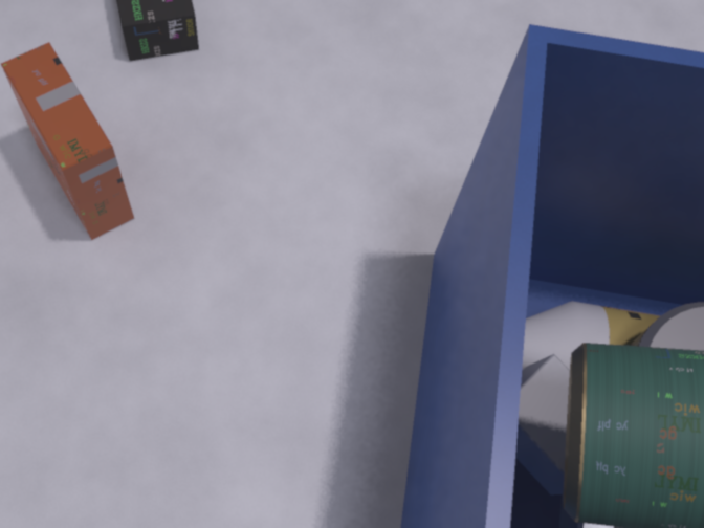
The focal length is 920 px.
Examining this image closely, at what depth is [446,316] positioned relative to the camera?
1.482ft

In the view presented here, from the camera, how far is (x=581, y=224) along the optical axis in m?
0.483

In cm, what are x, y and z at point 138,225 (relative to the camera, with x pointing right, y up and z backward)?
(-12.8, 2.3, -54.9)

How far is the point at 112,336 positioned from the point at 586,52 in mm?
305

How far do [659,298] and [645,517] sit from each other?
0.253 m

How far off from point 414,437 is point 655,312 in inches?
6.58

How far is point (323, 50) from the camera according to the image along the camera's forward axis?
2.000 ft

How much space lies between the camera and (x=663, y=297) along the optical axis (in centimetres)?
55.0

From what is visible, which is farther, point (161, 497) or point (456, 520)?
point (161, 497)

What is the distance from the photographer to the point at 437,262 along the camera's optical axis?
53.3cm

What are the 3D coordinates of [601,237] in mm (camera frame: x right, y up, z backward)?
(131, 14, -492)

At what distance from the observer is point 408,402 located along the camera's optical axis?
20.51 inches

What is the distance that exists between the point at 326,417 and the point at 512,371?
22.8cm

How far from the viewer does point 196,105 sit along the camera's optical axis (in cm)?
58.5

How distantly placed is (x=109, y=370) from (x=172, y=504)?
0.083 meters

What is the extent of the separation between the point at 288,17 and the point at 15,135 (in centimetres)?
19.5

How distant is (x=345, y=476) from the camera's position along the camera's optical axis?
0.502 meters

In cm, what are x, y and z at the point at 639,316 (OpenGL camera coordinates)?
(15.1, -2.8, -49.3)

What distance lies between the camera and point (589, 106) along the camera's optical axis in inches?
15.26
